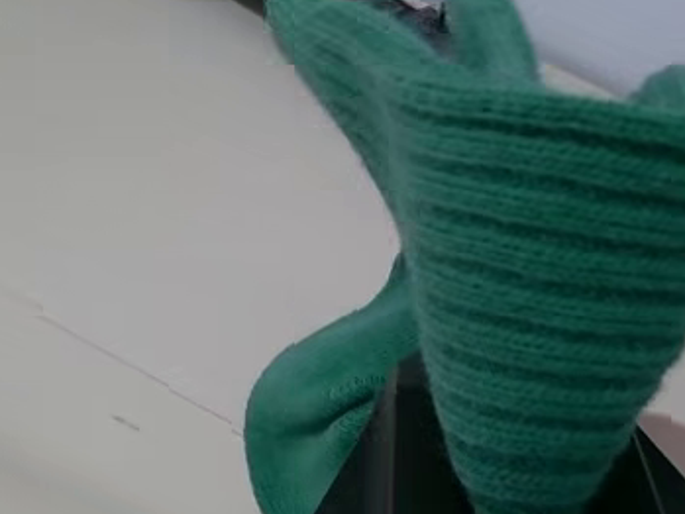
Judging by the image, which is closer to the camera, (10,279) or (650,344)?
(650,344)

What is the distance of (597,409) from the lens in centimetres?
5.7

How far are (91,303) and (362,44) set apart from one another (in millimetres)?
309

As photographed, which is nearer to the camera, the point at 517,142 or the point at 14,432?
the point at 517,142

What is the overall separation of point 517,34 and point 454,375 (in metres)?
0.040

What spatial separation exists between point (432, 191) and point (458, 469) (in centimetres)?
2.3

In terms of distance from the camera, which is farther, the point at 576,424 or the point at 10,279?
the point at 10,279

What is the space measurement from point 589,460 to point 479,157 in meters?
0.025

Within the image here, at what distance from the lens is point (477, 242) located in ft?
0.181

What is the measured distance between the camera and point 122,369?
0.332 metres

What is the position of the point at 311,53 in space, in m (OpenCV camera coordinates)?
(-0.003, -0.020, 0.076)

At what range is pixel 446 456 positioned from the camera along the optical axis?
64mm

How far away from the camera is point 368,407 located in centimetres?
10.0

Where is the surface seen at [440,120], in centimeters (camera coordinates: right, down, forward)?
(0.7, -1.0, 5.4)

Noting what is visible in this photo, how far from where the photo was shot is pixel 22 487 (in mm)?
288

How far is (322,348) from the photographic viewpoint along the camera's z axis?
0.370ft

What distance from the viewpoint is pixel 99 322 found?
13.65 inches

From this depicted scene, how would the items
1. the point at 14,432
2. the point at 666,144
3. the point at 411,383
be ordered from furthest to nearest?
1. the point at 14,432
2. the point at 411,383
3. the point at 666,144

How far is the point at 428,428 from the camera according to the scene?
67mm

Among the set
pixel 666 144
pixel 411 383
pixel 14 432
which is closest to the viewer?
pixel 666 144

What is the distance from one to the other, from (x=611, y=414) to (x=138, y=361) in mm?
301

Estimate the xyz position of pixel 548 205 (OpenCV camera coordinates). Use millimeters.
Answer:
(14, -4, 52)
